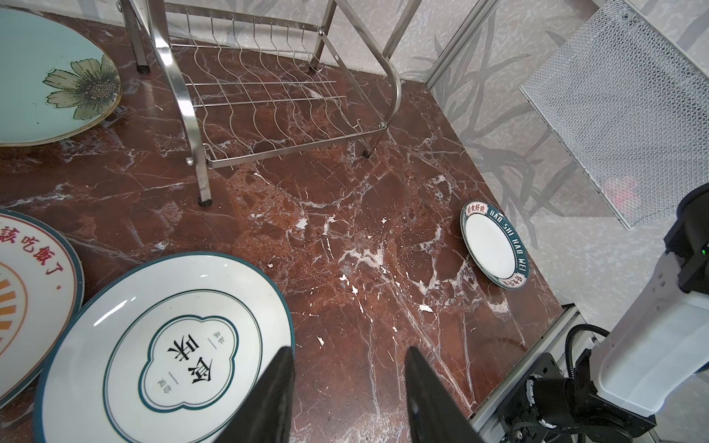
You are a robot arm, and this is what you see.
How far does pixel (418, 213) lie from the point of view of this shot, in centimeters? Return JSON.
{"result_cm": 51.4}
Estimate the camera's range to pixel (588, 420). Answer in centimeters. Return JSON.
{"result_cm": 34.8}
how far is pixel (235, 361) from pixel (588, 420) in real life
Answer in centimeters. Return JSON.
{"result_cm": 48.0}
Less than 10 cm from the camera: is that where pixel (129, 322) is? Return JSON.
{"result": false}
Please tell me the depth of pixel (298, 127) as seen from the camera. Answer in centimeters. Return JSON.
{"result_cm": 46.8}
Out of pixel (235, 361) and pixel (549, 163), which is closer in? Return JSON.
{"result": "pixel (235, 361)"}
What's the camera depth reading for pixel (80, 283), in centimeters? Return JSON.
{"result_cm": 23.1}
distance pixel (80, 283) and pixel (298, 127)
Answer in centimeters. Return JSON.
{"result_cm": 35.6}
